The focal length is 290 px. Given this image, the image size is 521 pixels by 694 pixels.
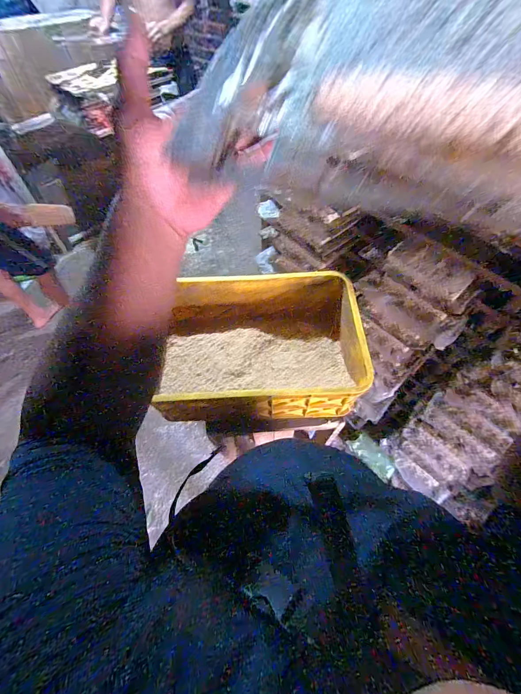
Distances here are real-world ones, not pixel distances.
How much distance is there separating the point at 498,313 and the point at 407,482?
0.93 metres

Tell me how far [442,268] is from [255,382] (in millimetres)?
590

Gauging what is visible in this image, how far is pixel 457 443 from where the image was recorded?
1083 mm

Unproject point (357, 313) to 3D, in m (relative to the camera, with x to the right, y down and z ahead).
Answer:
(0.268, -0.092, 0.803)

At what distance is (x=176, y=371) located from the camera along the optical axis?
867 millimetres

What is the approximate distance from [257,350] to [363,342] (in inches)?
12.04

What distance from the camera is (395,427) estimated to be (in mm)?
1289

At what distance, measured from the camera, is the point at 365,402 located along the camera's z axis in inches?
51.24

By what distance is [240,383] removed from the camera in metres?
0.77

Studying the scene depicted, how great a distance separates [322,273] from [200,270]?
1.39 metres

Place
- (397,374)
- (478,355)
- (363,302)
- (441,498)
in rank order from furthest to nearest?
(441,498), (397,374), (363,302), (478,355)

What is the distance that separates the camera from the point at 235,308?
95.1cm

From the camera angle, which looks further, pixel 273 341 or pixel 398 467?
pixel 398 467

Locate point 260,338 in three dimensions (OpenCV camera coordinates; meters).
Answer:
(-0.001, -0.025, 0.904)

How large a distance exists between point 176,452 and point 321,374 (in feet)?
3.05

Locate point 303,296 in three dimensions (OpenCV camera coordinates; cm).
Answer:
(13.7, -16.3, 93.2)

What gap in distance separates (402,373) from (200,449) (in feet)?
3.25

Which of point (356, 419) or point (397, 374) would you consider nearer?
point (397, 374)

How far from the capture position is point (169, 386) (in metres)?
0.84

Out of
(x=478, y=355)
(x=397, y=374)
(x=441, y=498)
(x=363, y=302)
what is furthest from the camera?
(x=441, y=498)

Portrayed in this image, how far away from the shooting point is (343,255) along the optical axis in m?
0.96

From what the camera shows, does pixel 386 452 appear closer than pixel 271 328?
No

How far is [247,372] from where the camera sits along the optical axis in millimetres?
806
